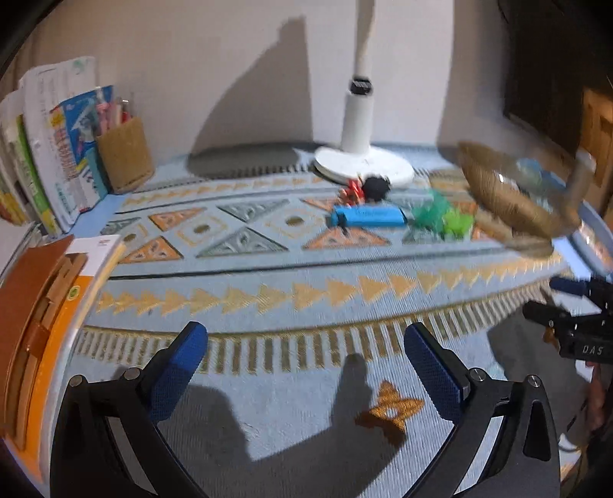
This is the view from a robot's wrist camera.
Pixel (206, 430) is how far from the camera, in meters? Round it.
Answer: It's roughly 0.10 meters from the lens.
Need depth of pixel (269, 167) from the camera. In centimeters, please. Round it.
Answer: 35 centimeters.
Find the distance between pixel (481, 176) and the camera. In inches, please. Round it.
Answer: 9 inches or so.
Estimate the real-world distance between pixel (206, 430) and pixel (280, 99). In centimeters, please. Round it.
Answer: roughly 45 centimeters
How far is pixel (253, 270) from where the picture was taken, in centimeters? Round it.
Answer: Its depth is about 19 centimeters.
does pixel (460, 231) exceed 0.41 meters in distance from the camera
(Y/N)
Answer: N.
